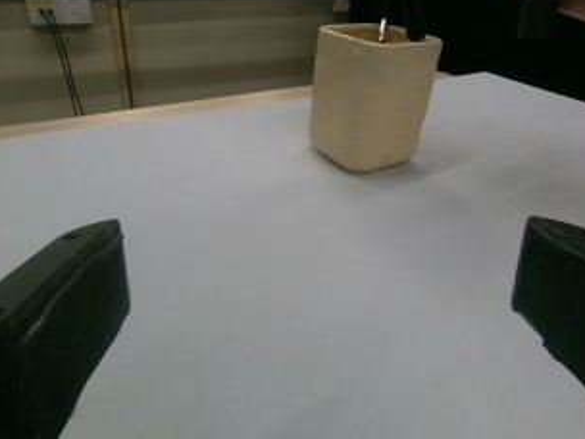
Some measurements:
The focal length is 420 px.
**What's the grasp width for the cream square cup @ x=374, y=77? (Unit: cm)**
9.4 cm

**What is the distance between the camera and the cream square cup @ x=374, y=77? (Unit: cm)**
31.1 cm

